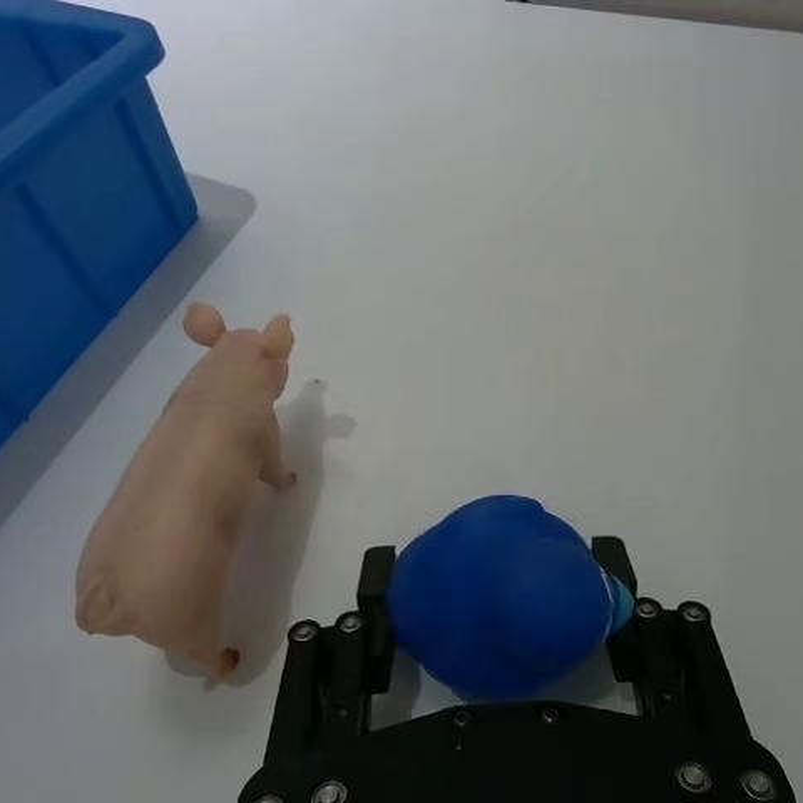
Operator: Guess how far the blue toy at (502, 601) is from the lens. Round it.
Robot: approx. 5 inches
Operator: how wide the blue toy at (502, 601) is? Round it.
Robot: approx. 2 inches
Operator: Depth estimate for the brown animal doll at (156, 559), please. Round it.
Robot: approx. 5 inches
